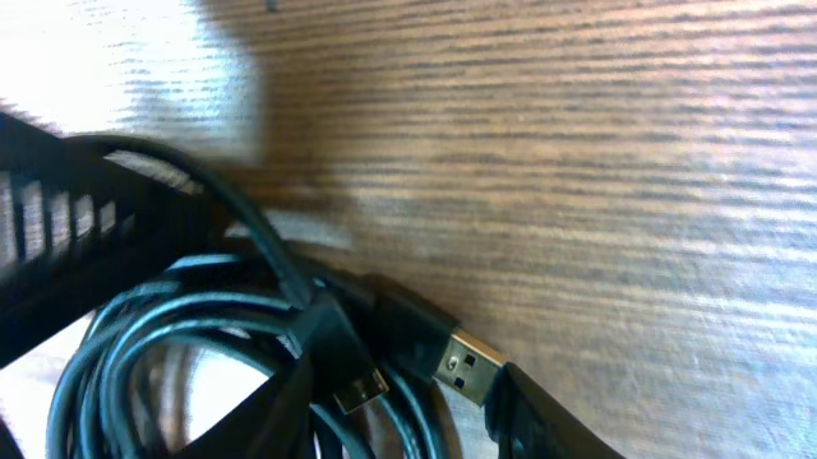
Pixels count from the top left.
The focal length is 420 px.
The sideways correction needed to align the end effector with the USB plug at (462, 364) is 0.5 inches to the right.
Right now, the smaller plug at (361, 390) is 0.4 inches from the gripper tips.
